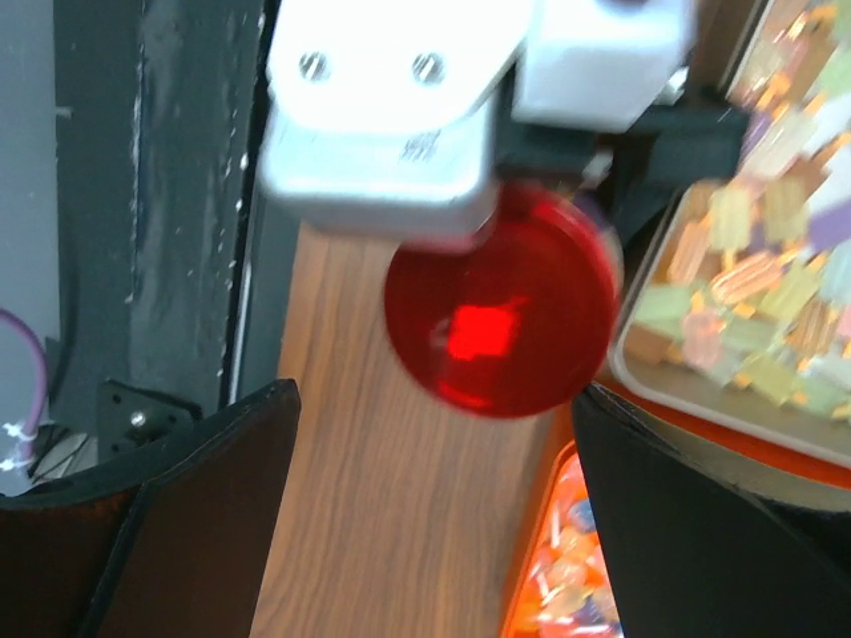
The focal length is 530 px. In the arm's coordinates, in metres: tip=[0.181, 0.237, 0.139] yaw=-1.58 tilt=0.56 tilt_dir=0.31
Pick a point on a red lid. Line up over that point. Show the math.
Red lid: pixel (500, 326)
Spot straight below the gripper: (431, 390)
Error right in the picture ≈ 0.019 m
Error up in the picture ≈ 0.021 m
Picture right, in the arm's axes = (cos(yaw), sin(yaw)) = (cos(-1.58), sin(-1.58)) = (-0.009, -1.000)
Picture up, in the arm's axes = (-sin(yaw), cos(yaw)) = (1.000, -0.009)
Move = error right · picture right + error up · picture up = 0.019 · (-0.009, -1.000) + 0.021 · (1.000, -0.009) = (0.021, -0.019) m
Goal = tip + move = (0.181, 0.237) + (0.021, -0.019) = (0.202, 0.218) m
Distance to move = √(0.021² + (-0.019)²) = 0.028 m
Already lined up (within 0.02 m)? 0.028 ≥ 0.02, so no
